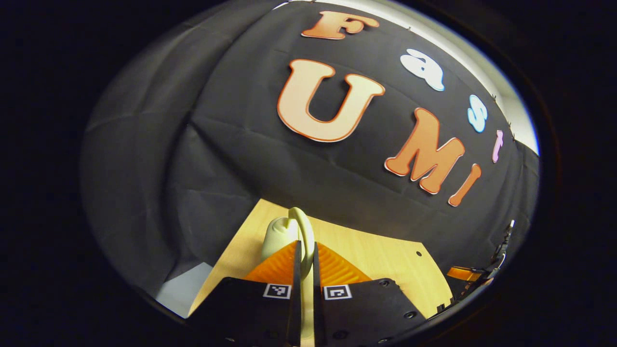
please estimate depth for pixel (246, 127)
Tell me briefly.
Somewhere near 56.2 centimetres.
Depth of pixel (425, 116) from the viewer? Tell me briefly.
Somewhere near 43.5 centimetres.
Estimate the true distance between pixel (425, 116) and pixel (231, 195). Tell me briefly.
Approximately 100.2 centimetres.
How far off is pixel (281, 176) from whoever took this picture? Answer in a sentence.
That's 65.9 centimetres.
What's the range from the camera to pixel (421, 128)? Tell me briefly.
Close to 46.1 centimetres.
